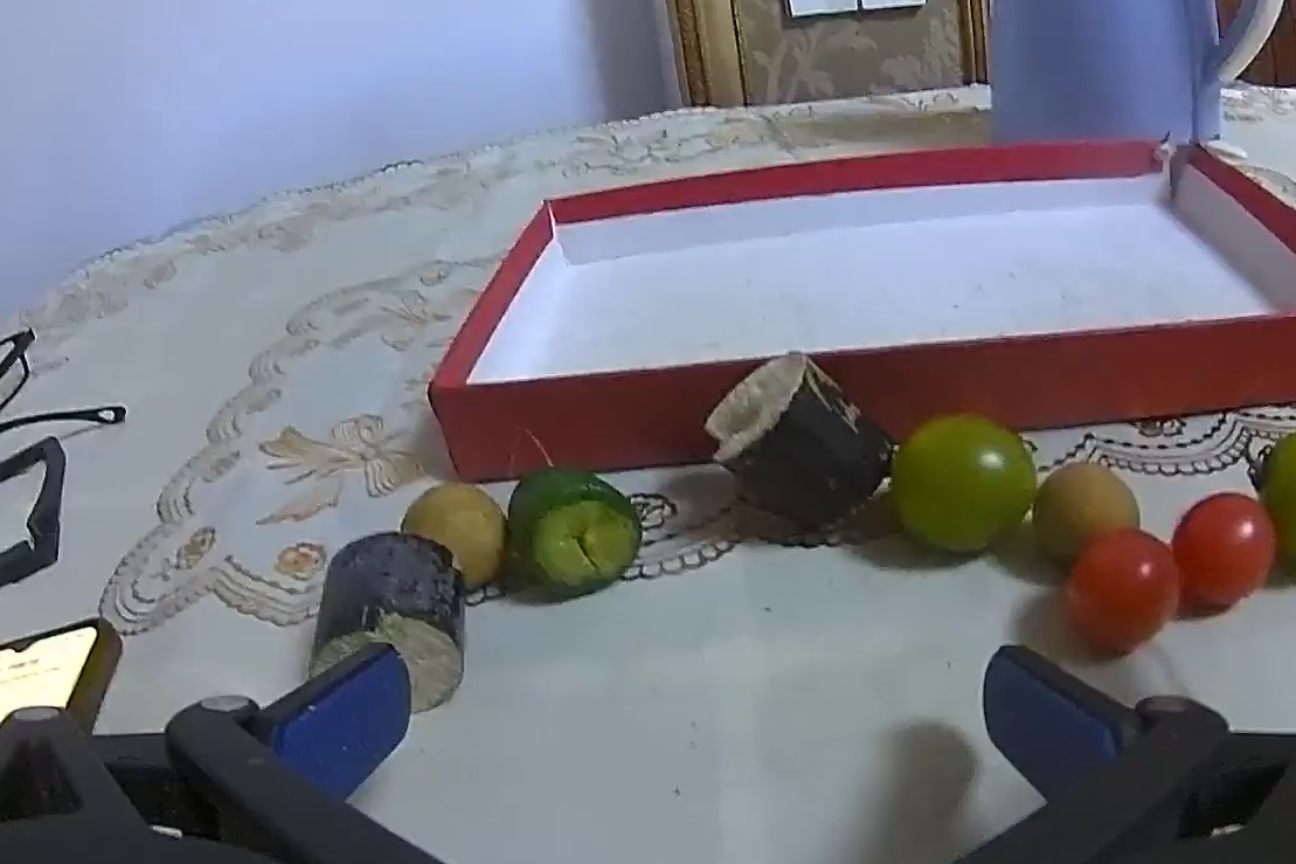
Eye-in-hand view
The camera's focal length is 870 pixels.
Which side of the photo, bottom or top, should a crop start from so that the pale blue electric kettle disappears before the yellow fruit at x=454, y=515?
top
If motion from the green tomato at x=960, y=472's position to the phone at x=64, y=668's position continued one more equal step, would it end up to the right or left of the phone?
left
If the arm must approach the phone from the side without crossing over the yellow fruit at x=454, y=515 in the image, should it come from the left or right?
left
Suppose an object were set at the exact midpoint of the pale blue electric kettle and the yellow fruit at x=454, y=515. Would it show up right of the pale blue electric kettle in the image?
no
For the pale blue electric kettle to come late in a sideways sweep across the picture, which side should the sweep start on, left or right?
left
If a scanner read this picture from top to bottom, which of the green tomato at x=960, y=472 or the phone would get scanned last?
the phone
